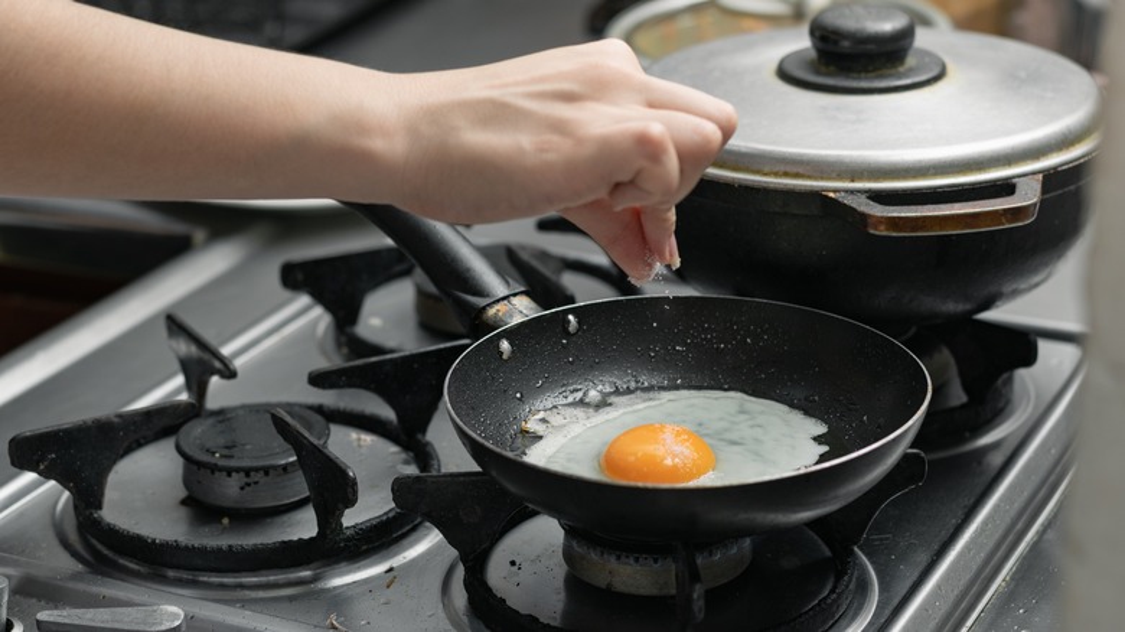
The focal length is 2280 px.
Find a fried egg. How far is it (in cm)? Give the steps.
Position in the image: (677, 439)
Edges: (530, 433), (824, 445)
Apparent size = √((824 − 530)² + (445 − 433)²) = 294 px
True size ≈ 11.6 cm
Distance = focal length × true size / apparent size = 2280 × 11.6 / 294 = 90.0 cm
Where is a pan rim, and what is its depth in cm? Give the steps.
Position in the image: (685, 489)
Edges: (443, 398), (928, 398)
Apparent size = 928 − 443 = 485 px
True size ≈ 17.5 cm
Distance = focal length × true size / apparent size = 2280 × 17.5 / 485 = 82.3 cm
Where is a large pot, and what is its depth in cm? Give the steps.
Position in the image: (887, 166)
Edges: (706, 175), (1086, 162)
Apparent size = √((1086 − 706)² + (175 − 162)²) = 380 px
True size ≈ 15.7 cm
Distance = focal length × true size / apparent size = 2280 × 15.7 / 380 = 94.2 cm
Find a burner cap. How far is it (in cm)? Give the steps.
Position in the image: (649, 564)
Edges: (563, 560), (749, 564)
Apparent size = √((749 − 563)² + (564 − 560)²) = 186 px
True size ≈ 7.1 cm
Distance = focal length × true size / apparent size = 2280 × 7.1 / 186 = 87.0 cm
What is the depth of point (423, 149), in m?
0.82
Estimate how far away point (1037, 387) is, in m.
1.04
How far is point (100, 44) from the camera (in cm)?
80.7
